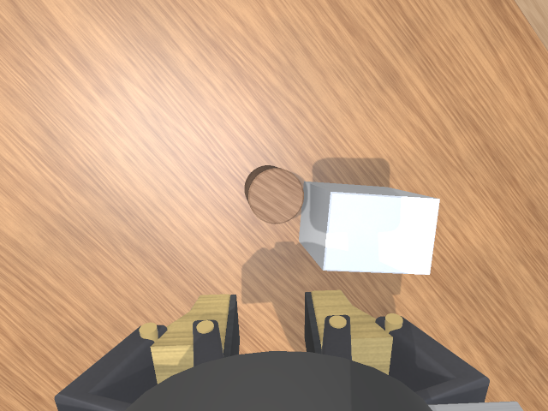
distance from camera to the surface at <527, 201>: 31 cm.
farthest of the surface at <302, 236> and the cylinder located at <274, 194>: The surface at <302, 236>.
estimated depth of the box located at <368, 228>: 22 cm.
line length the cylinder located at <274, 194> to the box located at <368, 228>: 6 cm.
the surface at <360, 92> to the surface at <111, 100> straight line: 17 cm.
